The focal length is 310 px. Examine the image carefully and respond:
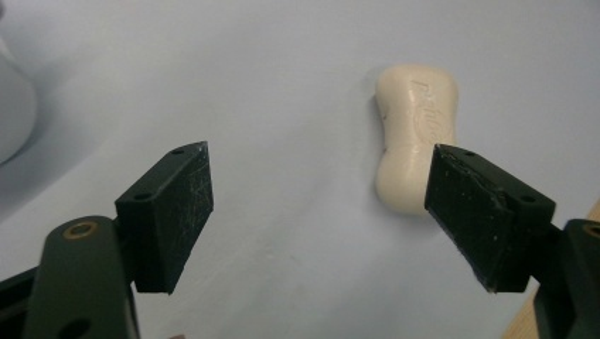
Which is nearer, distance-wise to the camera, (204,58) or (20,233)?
(20,233)

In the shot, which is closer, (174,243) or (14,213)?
(174,243)

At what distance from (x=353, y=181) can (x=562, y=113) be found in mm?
165

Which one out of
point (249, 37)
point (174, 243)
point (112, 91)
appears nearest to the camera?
point (174, 243)

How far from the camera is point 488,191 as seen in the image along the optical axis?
76 millimetres

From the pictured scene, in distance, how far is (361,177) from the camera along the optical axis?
0.191 metres

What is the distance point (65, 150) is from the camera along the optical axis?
182 mm

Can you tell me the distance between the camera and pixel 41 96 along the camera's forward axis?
191mm

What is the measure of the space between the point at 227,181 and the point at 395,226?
10.4cm

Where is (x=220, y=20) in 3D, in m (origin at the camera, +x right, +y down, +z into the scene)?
(-0.056, -0.106, 0.218)

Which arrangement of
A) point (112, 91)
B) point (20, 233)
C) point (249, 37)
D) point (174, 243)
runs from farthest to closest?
point (249, 37)
point (112, 91)
point (20, 233)
point (174, 243)

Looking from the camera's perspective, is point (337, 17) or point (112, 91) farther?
point (337, 17)

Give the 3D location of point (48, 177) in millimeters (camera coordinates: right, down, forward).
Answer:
(-145, 5, 176)

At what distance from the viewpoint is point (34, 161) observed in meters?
0.178

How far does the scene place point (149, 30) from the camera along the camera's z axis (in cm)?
21.1

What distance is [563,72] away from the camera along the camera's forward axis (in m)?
0.228

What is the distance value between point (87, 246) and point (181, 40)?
18.5 cm

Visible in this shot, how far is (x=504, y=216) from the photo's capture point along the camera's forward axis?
2.76 inches

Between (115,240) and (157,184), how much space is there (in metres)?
0.016

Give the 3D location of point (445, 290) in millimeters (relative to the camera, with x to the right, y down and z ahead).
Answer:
(83, 69, 173)

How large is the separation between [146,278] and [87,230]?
1.7 cm

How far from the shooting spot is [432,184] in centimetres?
9.8
